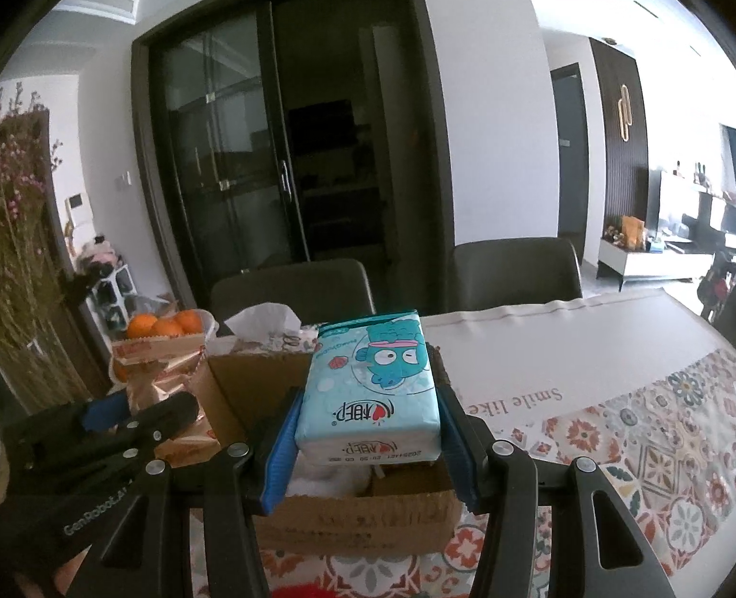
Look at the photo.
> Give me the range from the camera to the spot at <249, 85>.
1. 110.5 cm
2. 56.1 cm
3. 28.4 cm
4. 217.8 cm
1
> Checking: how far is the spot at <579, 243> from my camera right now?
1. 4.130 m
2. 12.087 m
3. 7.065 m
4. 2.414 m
4
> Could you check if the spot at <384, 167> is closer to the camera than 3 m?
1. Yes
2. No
1
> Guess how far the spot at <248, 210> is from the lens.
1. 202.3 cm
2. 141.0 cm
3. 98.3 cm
2
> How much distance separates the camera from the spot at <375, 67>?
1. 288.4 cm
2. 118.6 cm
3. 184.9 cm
2
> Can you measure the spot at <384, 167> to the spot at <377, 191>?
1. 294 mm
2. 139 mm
2
